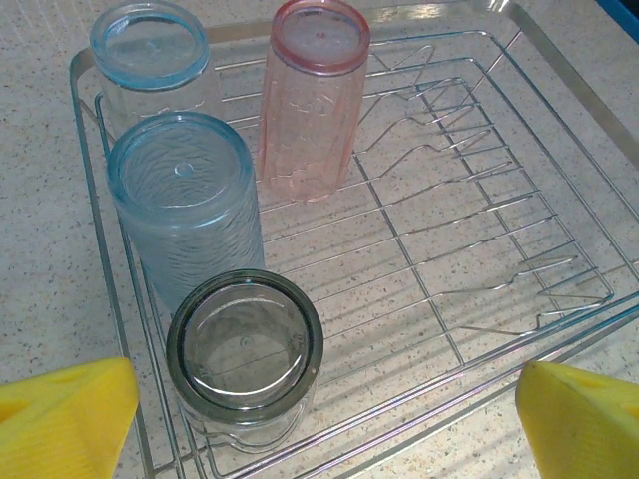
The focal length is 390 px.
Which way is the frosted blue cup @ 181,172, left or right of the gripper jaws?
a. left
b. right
a. left
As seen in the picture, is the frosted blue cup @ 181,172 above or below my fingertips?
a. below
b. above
b. above
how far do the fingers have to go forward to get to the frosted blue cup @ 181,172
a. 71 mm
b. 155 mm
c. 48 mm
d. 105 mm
d. 105 mm
